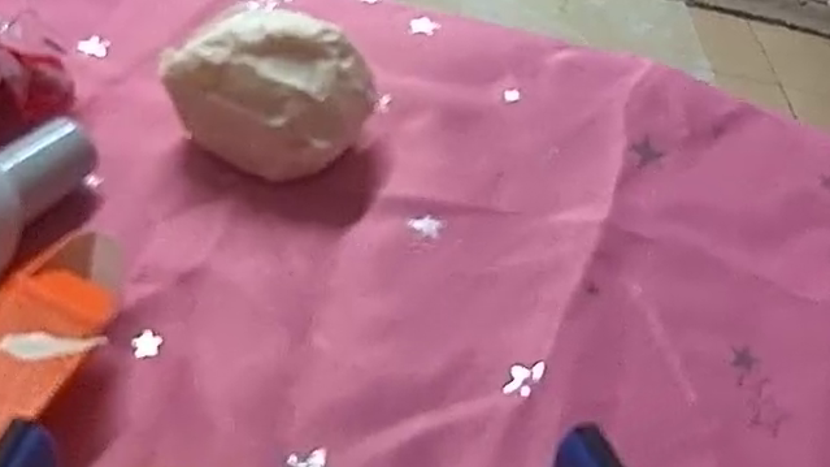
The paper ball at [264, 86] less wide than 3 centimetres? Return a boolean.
False

